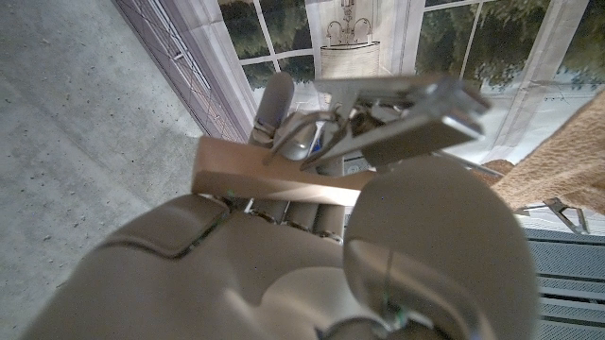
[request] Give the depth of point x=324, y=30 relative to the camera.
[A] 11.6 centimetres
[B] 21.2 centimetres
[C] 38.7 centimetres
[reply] C
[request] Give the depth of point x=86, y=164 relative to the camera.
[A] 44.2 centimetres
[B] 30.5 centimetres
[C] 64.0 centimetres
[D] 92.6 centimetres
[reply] A
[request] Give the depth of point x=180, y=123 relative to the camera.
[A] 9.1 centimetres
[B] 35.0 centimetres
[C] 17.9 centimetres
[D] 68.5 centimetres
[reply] D
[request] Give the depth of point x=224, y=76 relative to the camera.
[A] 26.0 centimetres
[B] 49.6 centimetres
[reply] B
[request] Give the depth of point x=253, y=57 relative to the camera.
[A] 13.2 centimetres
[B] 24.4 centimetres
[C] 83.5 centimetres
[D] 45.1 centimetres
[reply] D
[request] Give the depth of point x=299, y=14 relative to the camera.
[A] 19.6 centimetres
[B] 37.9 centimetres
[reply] B
